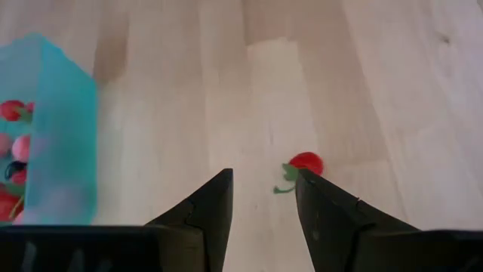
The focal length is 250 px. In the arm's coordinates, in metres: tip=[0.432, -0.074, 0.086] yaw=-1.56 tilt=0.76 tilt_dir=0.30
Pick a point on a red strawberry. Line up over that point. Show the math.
Red strawberry: pixel (10, 106)
Where the gripper would land: (287, 202)
Error right in the picture ≈ -0.314 m
Error up in the picture ≈ 0.119 m
Picture right, in the arm's axes = (cos(yaw), sin(yaw)) = (cos(-1.56), sin(-1.56)) = (0.011, -1.000)
Picture up, in the arm's axes = (-sin(yaw), cos(yaw)) = (1.000, 0.011)
Move = error right × picture right + error up × picture up = -0.314 × (0.011, -1.000) + 0.119 × (1.000, 0.011) = (0.116, 0.315) m
New position = tip + move = (0.432, -0.074) + (0.116, 0.315) = (0.548, 0.241) m
Distance to move = √(0.116² + 0.315²) = 0.336 m
Lined up before the move (within 0.02 m)? 0.336 ≥ 0.02, so no
